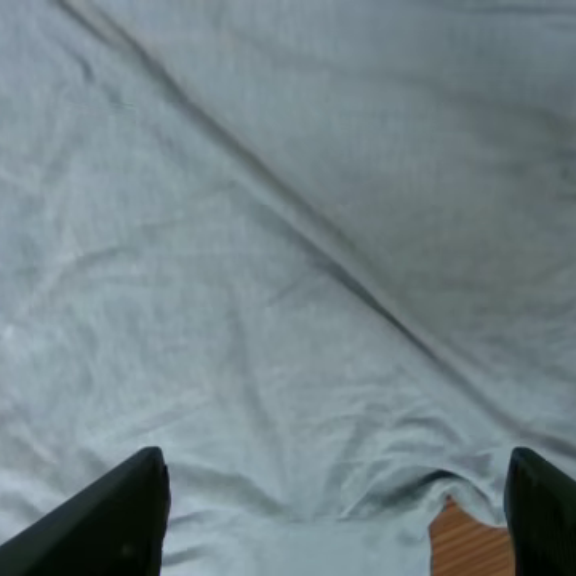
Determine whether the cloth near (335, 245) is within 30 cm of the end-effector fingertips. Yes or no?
yes
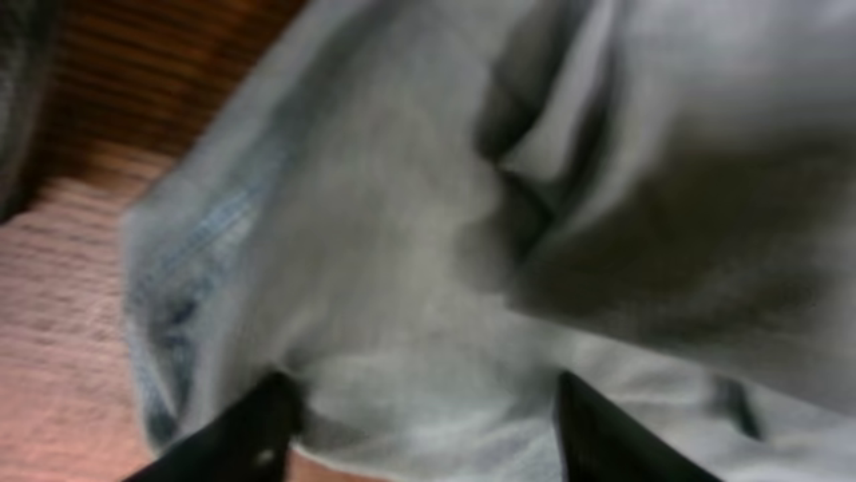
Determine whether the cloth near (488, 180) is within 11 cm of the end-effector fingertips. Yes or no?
yes
